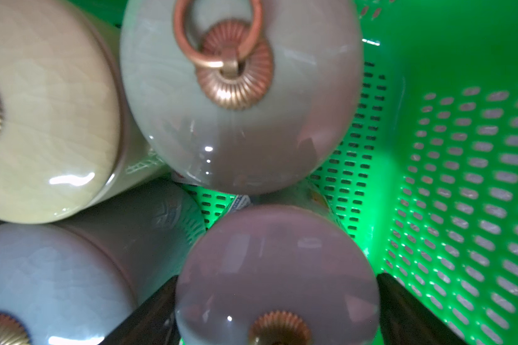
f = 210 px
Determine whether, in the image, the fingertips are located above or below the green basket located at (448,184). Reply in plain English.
The fingertips appear below the green basket located at (448,184) in the image.
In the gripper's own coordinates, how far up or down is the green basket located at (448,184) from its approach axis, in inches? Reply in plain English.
The up/down move of the end effector in its own frame that lines it up with the green basket located at (448,184) is 1.2 inches up.
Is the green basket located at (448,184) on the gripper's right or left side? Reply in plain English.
In the photo, the green basket located at (448,184) is found to the right of the gripper.
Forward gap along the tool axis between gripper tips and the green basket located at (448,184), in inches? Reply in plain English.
The approach depth from the fingertips to the green basket located at (448,184) is about 1.4 inches.
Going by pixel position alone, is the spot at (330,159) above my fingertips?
Yes.
